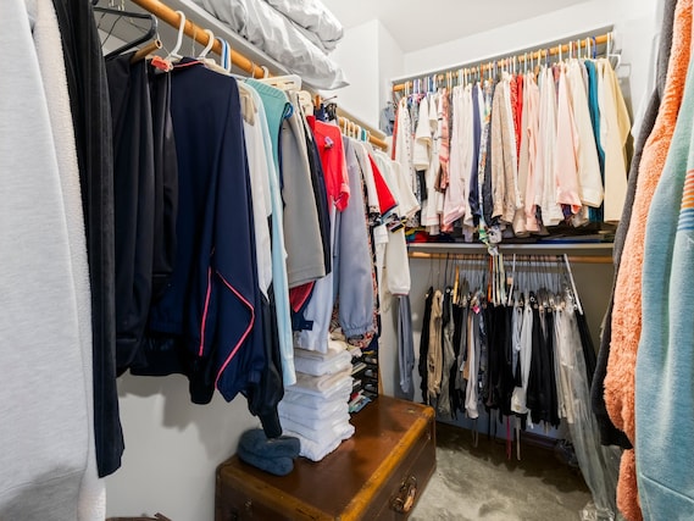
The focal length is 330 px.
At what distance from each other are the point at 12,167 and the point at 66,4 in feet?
0.92

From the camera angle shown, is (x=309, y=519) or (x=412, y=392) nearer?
(x=309, y=519)

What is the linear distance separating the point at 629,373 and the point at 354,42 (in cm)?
223

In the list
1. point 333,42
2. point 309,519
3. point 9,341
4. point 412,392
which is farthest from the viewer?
point 412,392

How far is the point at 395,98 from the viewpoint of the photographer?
2066 mm

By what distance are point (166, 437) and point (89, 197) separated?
85 centimetres

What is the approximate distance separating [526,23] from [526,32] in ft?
0.17

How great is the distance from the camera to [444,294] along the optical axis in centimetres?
196

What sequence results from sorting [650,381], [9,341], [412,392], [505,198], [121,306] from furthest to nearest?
[412,392], [505,198], [121,306], [650,381], [9,341]

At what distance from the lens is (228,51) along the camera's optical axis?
830 millimetres

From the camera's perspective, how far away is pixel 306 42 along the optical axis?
3.51 ft

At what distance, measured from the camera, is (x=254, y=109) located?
2.37 feet

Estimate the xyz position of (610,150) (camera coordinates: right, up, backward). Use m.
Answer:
(1.11, 0.46, -1.40)

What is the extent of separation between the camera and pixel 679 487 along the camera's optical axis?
0.34 m

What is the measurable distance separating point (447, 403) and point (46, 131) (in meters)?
2.00

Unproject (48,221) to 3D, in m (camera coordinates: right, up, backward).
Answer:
(-0.30, 0.04, -0.33)

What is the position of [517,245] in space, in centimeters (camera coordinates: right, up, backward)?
(88, 8, -171)

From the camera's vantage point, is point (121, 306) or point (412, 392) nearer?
point (121, 306)

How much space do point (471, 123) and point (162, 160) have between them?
1.57m

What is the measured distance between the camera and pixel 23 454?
0.30m

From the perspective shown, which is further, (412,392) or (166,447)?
(412,392)

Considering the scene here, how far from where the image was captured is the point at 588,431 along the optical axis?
150cm

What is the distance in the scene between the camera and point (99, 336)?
0.41 m
